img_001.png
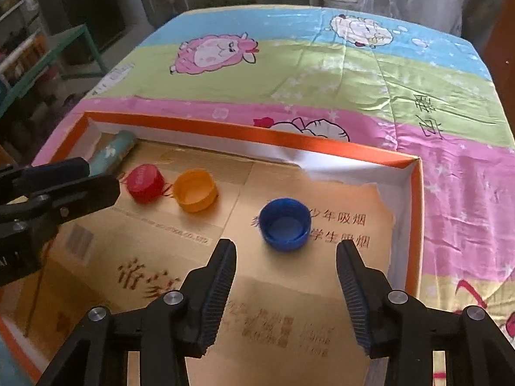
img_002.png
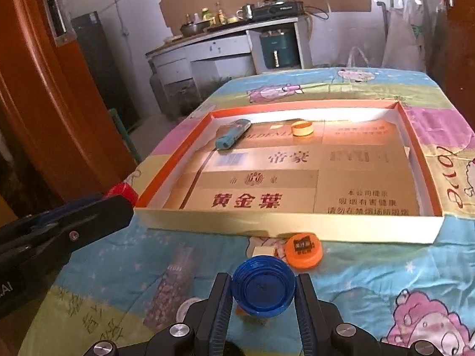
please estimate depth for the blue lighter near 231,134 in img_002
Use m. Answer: 0.360 m.
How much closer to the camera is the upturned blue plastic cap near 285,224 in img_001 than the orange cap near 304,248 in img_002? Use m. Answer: 0.043 m.
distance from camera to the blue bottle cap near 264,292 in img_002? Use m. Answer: 0.119 m.
